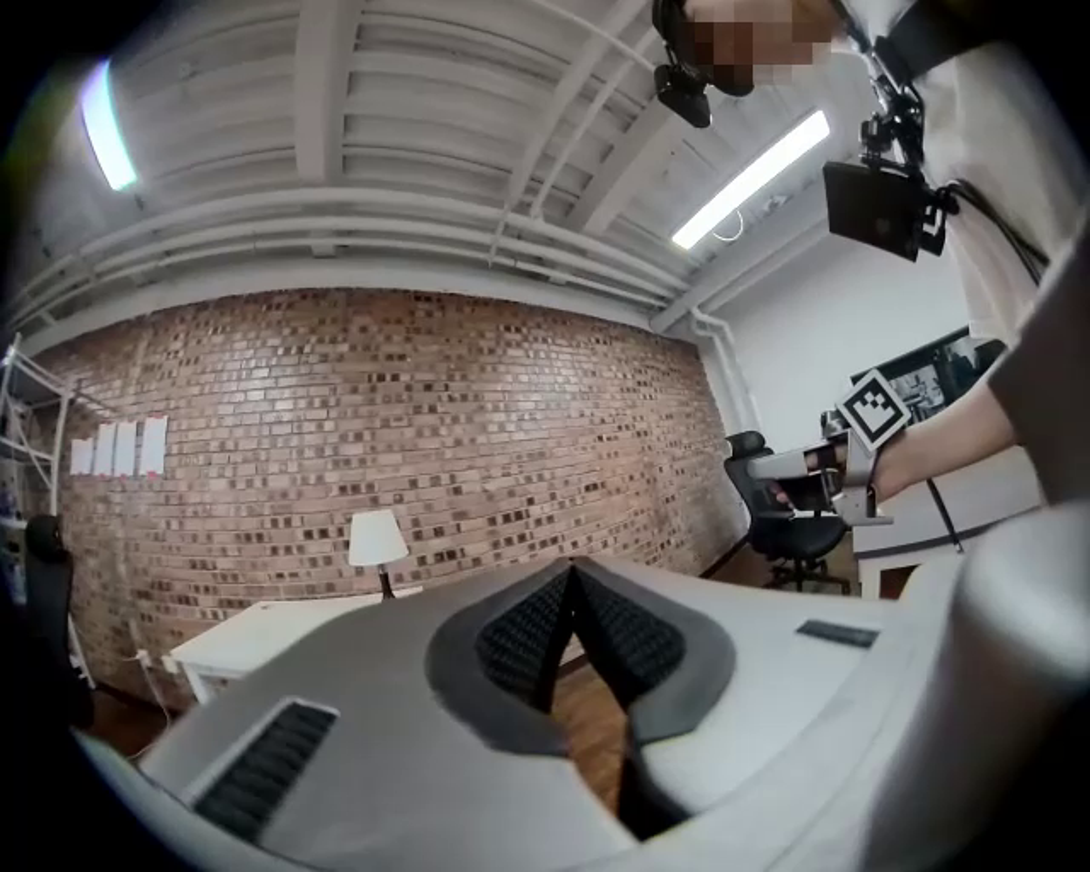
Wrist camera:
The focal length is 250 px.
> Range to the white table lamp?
Roughly 28.1 inches.
